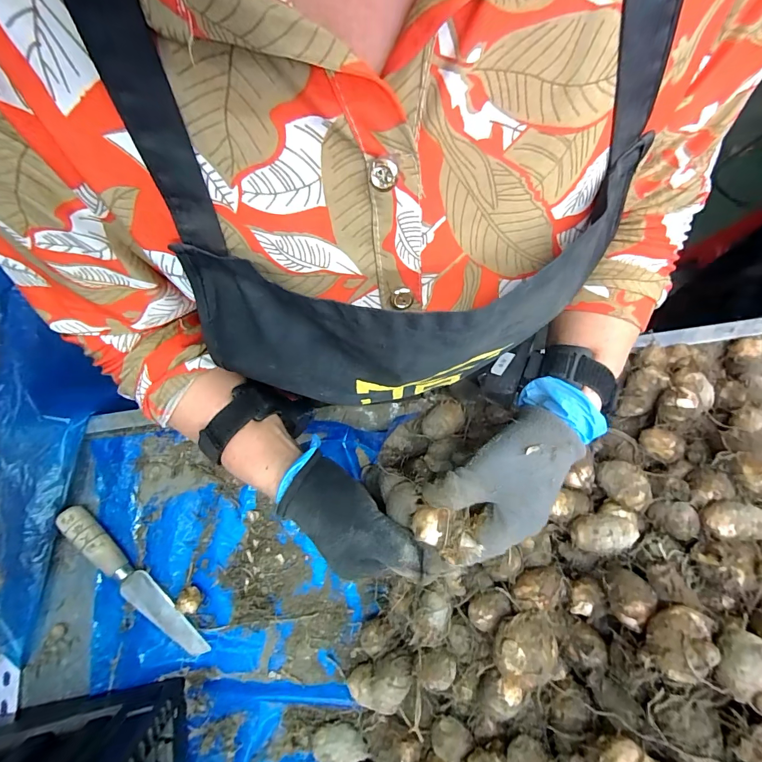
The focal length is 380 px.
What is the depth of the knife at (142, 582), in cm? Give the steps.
Edge pixels: (63, 510), (201, 655)
Real size across the line of sight ~ 20.6 cm
Size in the image = sqrt((201 - 63)**2 + (655 - 510)**2) = 200 px
Distance = focal length * real size / size in the image = 380 * 20.6 / 200 = 39.1 cm
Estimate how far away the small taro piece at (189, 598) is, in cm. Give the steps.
Edge pixels: (196, 586), (182, 613)
Real size across the line of sight ~ 3.1 cm
Size in the image = sqrt((196 - 182)**2 + (613 - 586)**2) = 30 px
Distance = focal length * real size / size in the image = 380 * 3.1 / 30 = 39.3 cm
